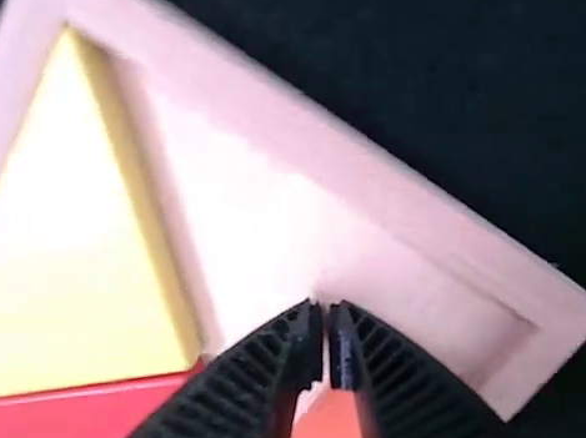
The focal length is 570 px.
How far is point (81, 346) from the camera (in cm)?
12.8
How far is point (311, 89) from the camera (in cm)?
11.2
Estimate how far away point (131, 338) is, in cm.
12.7
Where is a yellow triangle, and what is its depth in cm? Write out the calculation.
Pixel: (69, 255)
Endpoints: (41, 77), (86, 384)
Span in the image = √((86 - 41)² + (384 - 77)²) = 310 px
Actual span ≈ 6.8 cm
Distance from the camera = focal length × actual span / span in the image = 570 × 6.8 / 310 = 12.5 cm
